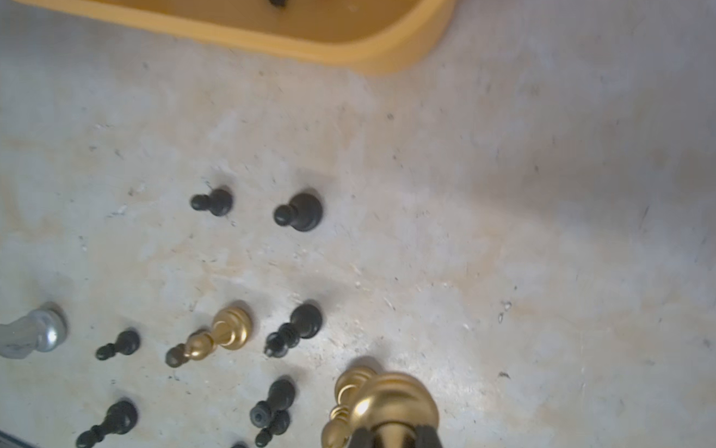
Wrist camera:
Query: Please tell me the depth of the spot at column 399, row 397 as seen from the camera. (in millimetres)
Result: 97 millimetres.
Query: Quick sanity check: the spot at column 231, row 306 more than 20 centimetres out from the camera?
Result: Yes.
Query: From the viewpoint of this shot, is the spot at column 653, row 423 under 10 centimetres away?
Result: No.
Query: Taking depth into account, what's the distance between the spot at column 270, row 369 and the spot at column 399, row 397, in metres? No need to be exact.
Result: 0.16 metres.
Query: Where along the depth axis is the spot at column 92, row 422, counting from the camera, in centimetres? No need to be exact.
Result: 29 centimetres.
